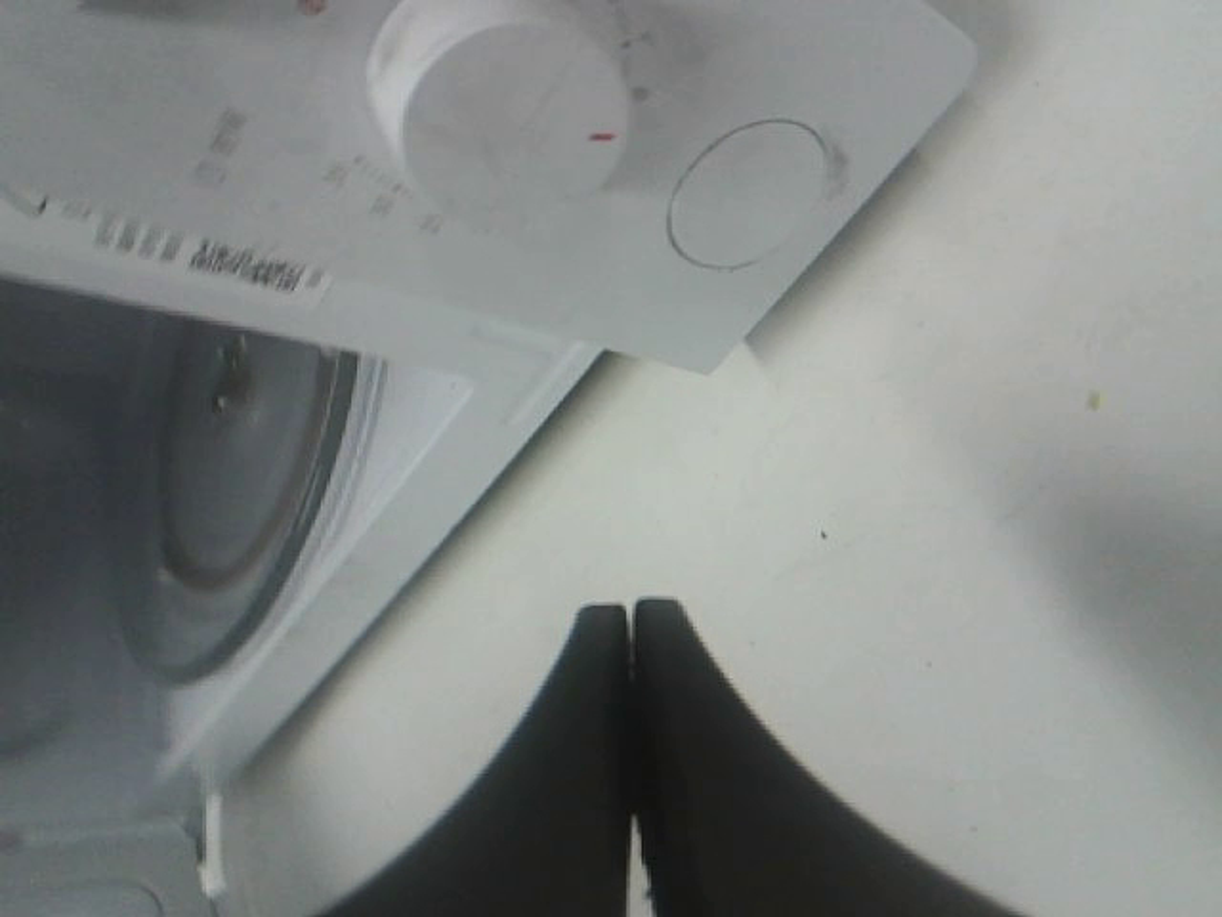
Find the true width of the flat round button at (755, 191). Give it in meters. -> approximately 0.034 meters
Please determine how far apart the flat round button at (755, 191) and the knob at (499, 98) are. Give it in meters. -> approximately 0.067 meters
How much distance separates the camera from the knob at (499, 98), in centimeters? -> approximately 13.9 centimeters
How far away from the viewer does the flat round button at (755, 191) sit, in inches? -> approximately 7.4 inches
